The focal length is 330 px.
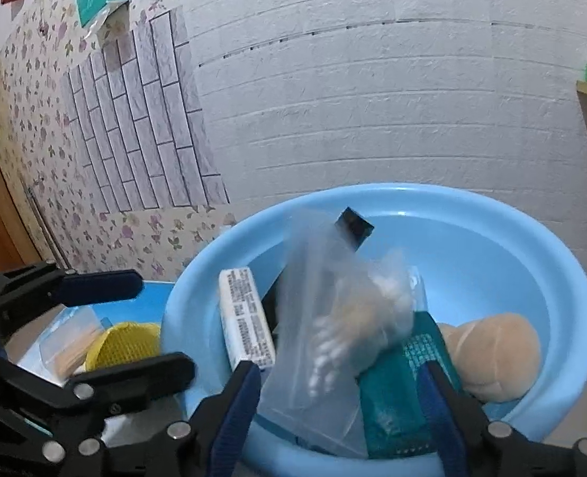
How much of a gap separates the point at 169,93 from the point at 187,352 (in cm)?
84.8

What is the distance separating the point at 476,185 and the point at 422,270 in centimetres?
51.2

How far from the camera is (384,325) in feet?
0.454

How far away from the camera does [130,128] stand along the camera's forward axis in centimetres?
90.0

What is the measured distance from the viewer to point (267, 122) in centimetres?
75.7

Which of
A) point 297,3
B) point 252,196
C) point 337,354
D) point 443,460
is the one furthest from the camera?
point 252,196

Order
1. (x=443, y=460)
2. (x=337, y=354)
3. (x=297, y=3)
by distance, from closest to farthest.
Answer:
(x=443, y=460)
(x=337, y=354)
(x=297, y=3)

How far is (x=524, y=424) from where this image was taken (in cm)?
7.4

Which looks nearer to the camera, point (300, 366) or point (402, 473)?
point (402, 473)

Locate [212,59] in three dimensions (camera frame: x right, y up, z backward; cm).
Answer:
(-21.4, 45.1, -70.9)

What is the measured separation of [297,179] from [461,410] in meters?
0.766

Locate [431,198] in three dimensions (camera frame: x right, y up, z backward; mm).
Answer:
(117, 36, -260)

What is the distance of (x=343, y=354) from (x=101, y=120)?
3.743ft

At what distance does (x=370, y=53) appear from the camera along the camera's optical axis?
0.594 meters

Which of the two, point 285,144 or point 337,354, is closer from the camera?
point 337,354

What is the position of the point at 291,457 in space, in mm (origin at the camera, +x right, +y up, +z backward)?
(-3, -71, -88)

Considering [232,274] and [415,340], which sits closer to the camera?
[415,340]

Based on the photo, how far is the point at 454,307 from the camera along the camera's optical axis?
0.237 meters

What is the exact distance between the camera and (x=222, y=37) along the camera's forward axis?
670mm

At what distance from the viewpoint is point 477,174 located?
0.638 metres

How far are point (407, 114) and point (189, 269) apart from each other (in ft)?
1.961

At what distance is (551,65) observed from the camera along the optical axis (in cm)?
44.2

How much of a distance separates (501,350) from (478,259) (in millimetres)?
129
